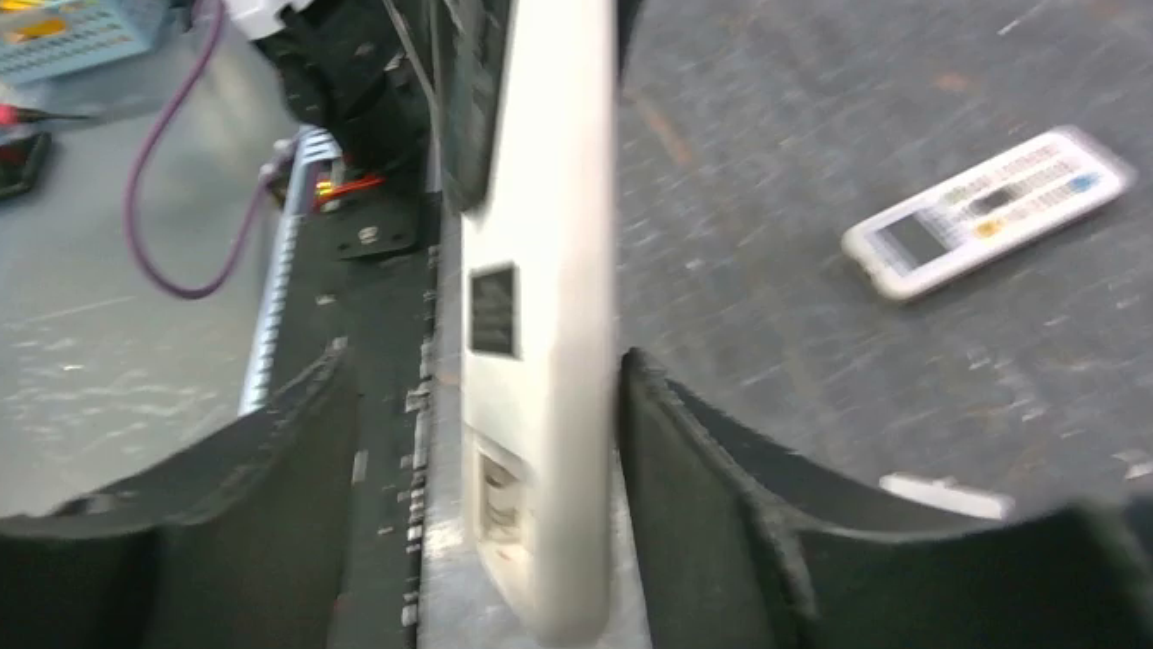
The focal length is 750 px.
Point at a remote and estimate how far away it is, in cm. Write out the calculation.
Position in the image: (1054, 179)
Edge pixels: (865, 271), (1108, 152)
Size in the image = sqrt((1108 - 865)**2 + (271 - 152)**2) = 271 px
True size ~ 13.5 cm
Distance = focal length * true size / size in the image = 750 * 13.5 / 271 = 37.4 cm
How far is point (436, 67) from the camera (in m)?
0.163
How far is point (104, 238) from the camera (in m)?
0.622
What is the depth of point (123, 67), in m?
0.768
